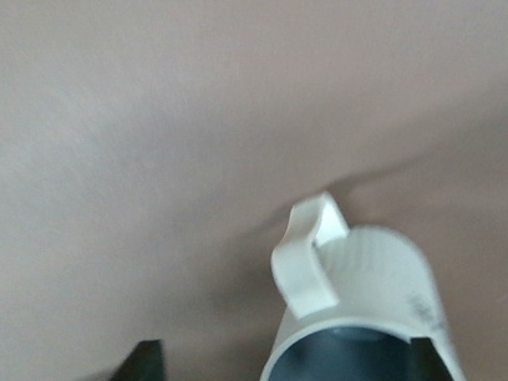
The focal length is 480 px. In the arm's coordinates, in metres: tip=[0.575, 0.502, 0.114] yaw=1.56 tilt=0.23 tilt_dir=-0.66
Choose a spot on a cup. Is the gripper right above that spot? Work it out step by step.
Cup: at (355, 375)
Going straight down, the gripper lands at: (302, 306)
Gap right in the picture: about 0.020 m
Gap up in the picture: about -0.057 m
Picture right, in the arm's axes = (cos(yaw), sin(yaw)) = (cos(1.56), sin(1.56)) = (0.011, 1.000)
Picture up, in the arm's axes = (-sin(yaw), cos(yaw)) = (-1.000, 0.011)
Move = gap right * picture right + gap up * picture up = 0.020 * (0.011, 1.000) + (-0.057) * (-1.000, 0.011) = (0.057, 0.019) m
Target = tip + move = (0.575, 0.502) + (0.057, 0.019) = (0.632, 0.521) m
Length of the move = sqrt(0.057^2 + 0.019^2) = 0.060 m
Lined up (within 0.02 m)? 0.060 >= 0.02, so no
